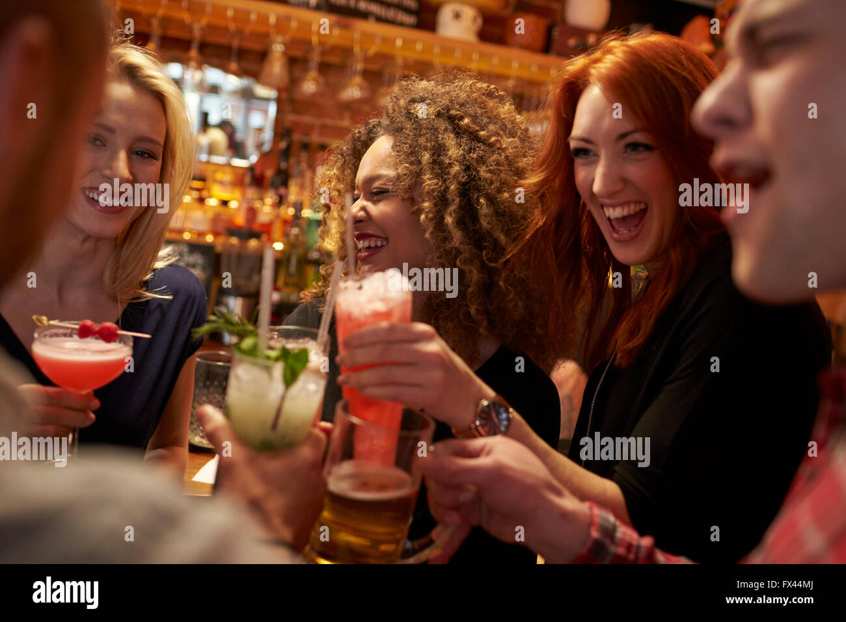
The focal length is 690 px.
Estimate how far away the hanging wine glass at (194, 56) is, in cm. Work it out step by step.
Edge pixels: (201, 23), (191, 90)
Actual span ≈ 34.9 cm
Apparent span = sqrt((201 - 191)^2 + (90 - 23)^2) = 68 px
Depth = focal length * actual span / apparent span = 690 * 34.9 / 68 = 354.1 cm
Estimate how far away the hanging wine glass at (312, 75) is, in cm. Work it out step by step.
Edge pixels: (318, 46), (297, 97)
Actual span ≈ 30.0 cm
Apparent span = sqrt((318 - 297)^2 + (97 - 46)^2) = 55 px
Depth = focal length * actual span / apparent span = 690 * 30.0 / 55 = 376.4 cm
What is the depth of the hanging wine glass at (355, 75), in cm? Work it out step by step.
Edge pixels: (359, 31), (340, 101)
Actual span ≈ 39.7 cm
Apparent span = sqrt((359 - 340)^2 + (101 - 31)^2) = 73 px
Depth = focal length * actual span / apparent span = 690 * 39.7 / 73 = 375.2 cm
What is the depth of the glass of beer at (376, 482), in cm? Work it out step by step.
Edge pixels: (345, 401), (345, 564)
Actual span ≈ 21.4 cm
Apparent span = 564 - 401 = 163 px
Depth = focal length * actual span / apparent span = 690 * 21.4 / 163 = 90.6 cm
